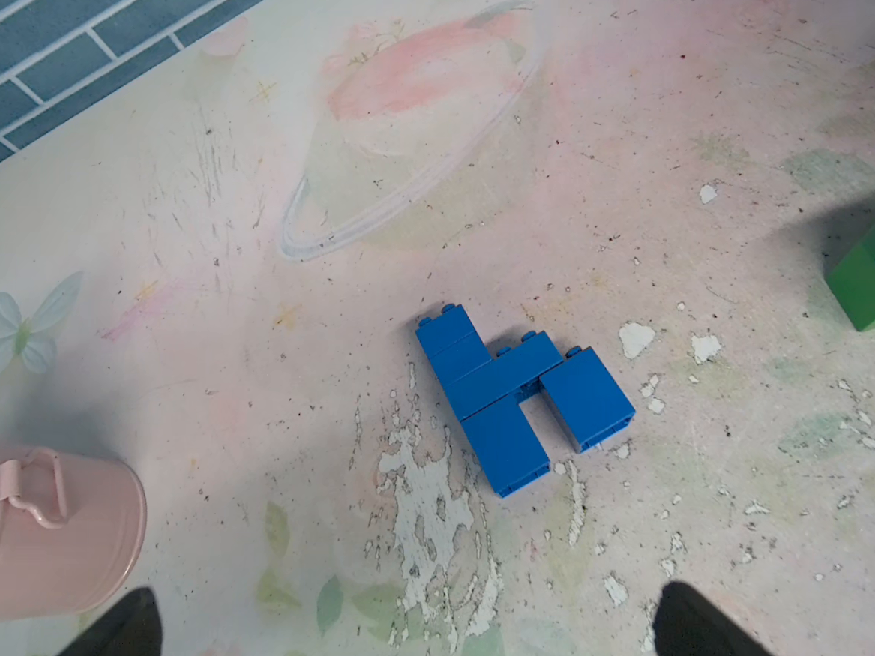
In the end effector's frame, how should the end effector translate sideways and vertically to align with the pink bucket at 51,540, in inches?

To line the gripper up with the pink bucket at 51,540 in its own frame, it should move 7.5 in to the left and 5.5 in down.

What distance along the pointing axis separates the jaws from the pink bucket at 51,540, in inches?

Around 5.0 in to go.

